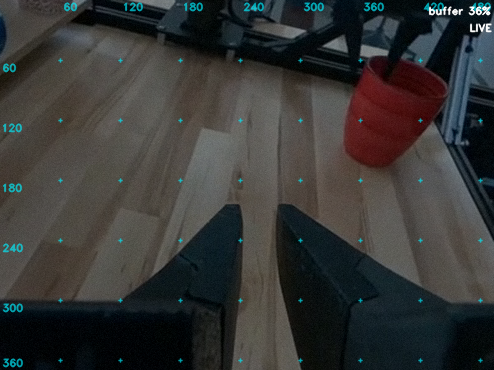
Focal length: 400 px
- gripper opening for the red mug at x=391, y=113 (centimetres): 8
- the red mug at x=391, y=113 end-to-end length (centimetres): 12
